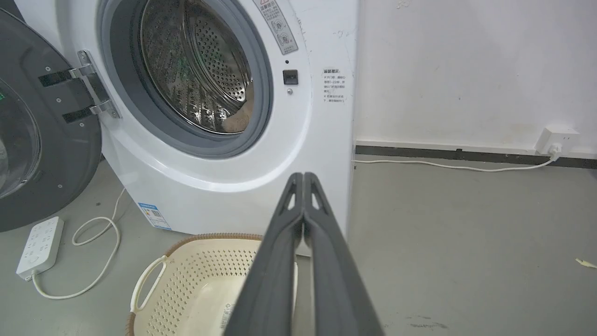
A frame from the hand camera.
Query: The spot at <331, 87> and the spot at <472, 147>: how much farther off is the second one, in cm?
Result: 47.8 cm
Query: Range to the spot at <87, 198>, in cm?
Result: 94.4 cm
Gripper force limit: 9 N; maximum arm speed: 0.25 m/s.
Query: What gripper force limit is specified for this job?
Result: The gripper force limit is 9 N.
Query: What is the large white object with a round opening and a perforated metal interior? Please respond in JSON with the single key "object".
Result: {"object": "washing machine"}
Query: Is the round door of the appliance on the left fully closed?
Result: No, the round door is open.
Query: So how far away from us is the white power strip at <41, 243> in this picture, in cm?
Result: 72.9 cm
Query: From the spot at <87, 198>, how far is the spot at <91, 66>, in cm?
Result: 75.9 cm
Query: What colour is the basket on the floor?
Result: The basket is cream with a brown rim.
